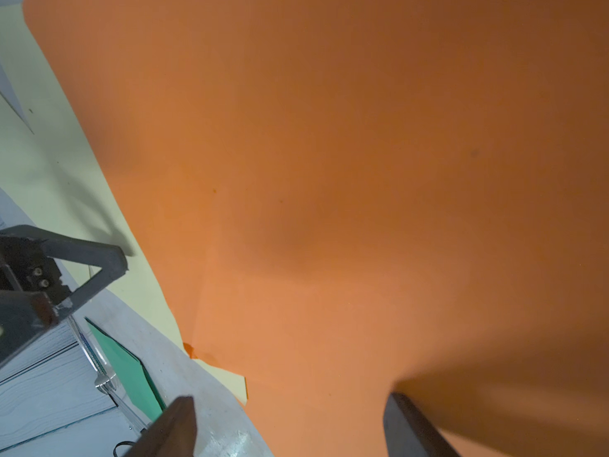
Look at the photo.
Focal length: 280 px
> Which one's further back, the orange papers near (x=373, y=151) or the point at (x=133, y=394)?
The point at (x=133, y=394)
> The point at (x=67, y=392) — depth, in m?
0.608m
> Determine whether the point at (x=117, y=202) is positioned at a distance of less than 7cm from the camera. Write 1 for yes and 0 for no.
0
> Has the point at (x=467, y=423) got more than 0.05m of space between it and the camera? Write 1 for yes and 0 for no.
1
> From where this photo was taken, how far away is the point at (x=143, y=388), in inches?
14.5in
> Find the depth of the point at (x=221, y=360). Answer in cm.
16.7cm
